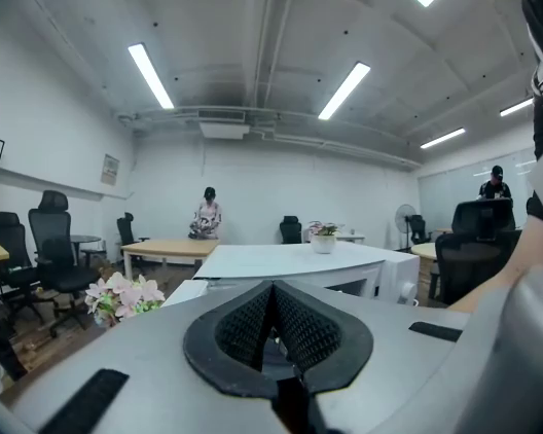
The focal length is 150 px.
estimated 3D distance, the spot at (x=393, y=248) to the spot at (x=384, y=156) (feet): 9
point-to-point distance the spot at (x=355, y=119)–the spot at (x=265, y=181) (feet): 10
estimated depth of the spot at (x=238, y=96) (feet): 8
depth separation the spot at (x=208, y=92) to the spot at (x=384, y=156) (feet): 4
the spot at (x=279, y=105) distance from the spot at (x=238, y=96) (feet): 3
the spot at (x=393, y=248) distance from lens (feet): 13
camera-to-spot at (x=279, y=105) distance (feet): 10
